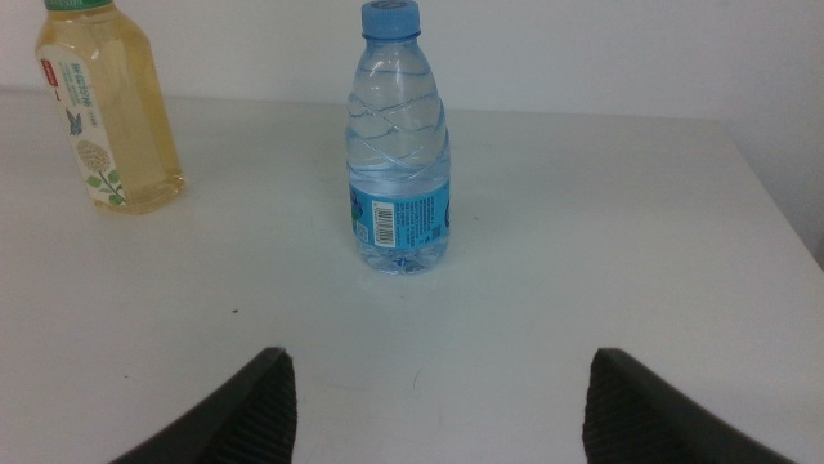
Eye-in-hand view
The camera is 24.2 cm above the work surface.
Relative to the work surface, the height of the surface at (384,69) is 14.0 cm.
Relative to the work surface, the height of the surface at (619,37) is 8.3 cm.
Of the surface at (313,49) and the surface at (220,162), the surface at (220,162) is lower.
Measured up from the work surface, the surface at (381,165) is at 8.6 cm.
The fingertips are 15.1 cm off the work surface.
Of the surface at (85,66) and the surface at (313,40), the surface at (313,40) is lower.
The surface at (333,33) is 7.9 cm above the work surface.
